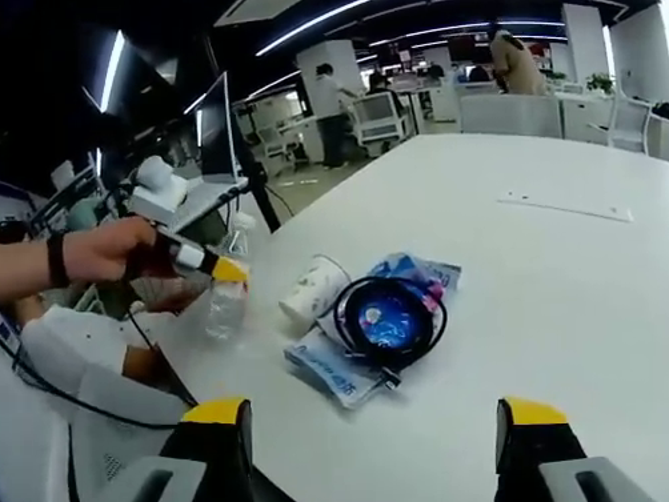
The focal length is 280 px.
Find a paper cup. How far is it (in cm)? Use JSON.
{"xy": [316, 290], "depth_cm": 33.4}
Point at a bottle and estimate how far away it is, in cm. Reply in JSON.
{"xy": [227, 308], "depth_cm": 33.5}
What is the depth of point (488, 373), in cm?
24.8
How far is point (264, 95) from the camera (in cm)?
430.8
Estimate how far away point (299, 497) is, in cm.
19.0
